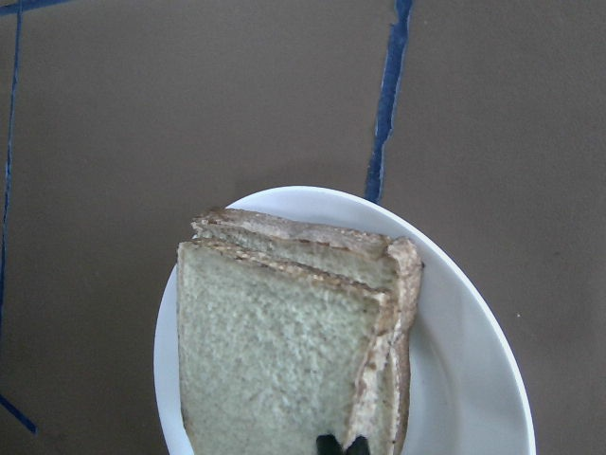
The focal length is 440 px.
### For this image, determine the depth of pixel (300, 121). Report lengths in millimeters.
Its depth is about 242 millimeters.

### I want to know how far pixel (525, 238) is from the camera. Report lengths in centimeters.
18.0 centimeters, roughly.

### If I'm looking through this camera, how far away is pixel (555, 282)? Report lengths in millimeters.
I'd estimate 174 millimeters.

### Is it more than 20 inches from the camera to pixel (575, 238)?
no

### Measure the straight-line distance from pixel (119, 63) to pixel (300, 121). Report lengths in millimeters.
I'd say 180 millimeters.

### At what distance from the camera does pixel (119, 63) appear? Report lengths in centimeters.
33.5 centimeters.

